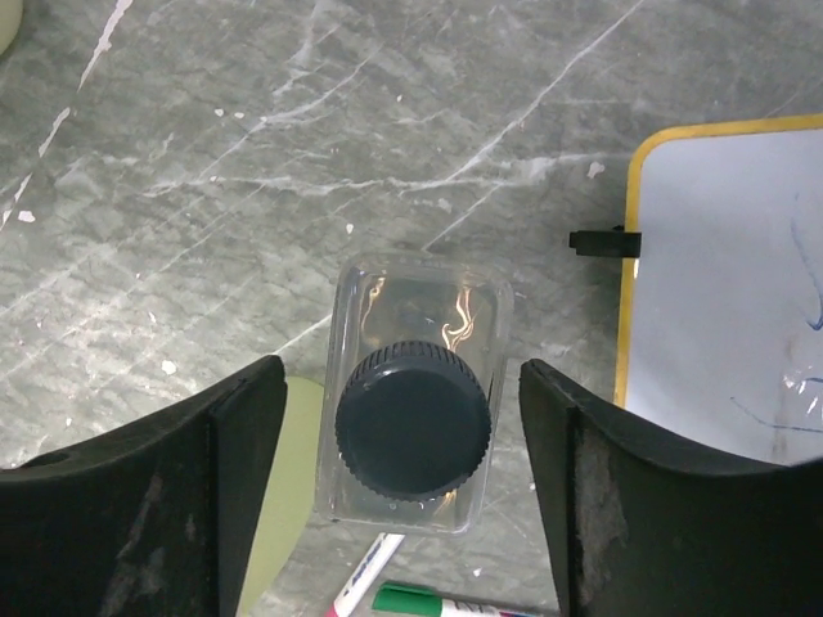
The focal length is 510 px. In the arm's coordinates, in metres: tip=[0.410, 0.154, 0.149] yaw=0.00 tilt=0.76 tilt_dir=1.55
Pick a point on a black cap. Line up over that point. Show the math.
Black cap: pixel (413, 423)
Going straight down, the gripper lands at: (410, 361)
Error right in the picture ≈ 0.001 m
Error up in the picture ≈ -0.005 m
Picture right, in the arm's axes = (cos(yaw), sin(yaw)) = (cos(0.00), sin(0.00)) = (1.000, 0.000)
Picture up, in the arm's axes = (-sin(yaw), cos(yaw)) = (0.000, 1.000)
Move = error right × picture right + error up × picture up = 0.001 × (1.000, 0.000) + (-0.005) × (0.000, 1.000) = (0.001, -0.005) m
Goal = tip + move = (0.410, 0.154) + (0.001, -0.005) = (0.411, 0.149) m
Length of the move = √(0.001² + (-0.005)²) = 0.005 m
Lined up to begin with (within 0.02 m)? 0.005 < 0.02, so yes
